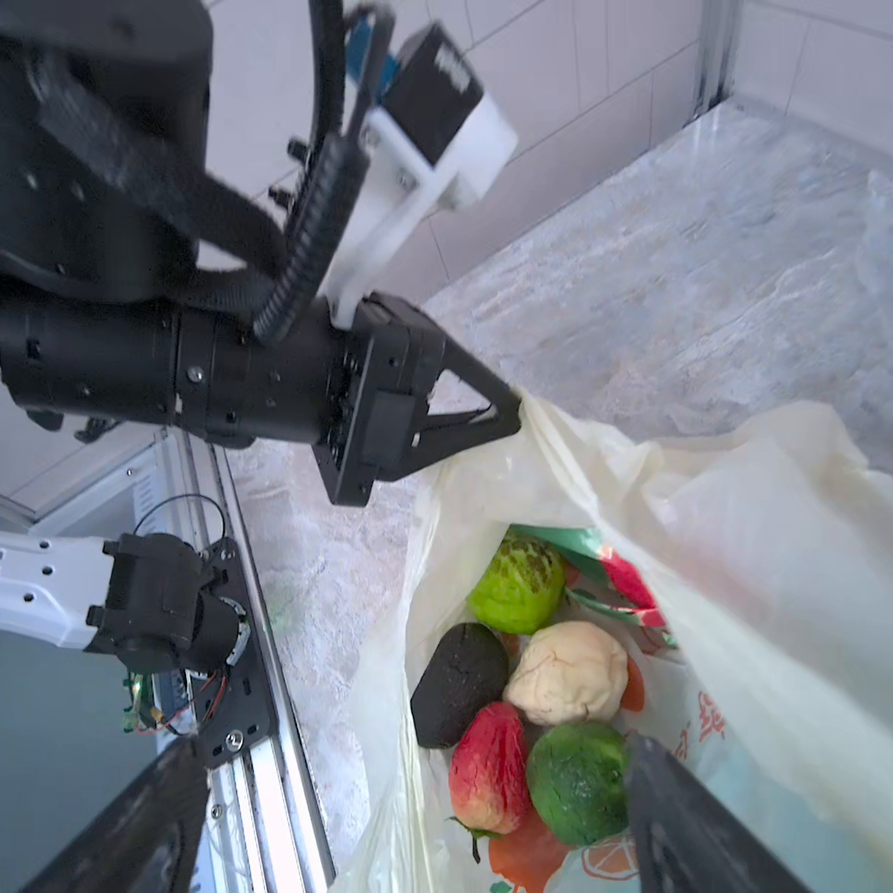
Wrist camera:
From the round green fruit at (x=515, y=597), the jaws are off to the left as seen in the photo.
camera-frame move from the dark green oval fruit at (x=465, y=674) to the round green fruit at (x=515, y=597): 35 millimetres to the right, 50 millimetres up and 1 millimetre back
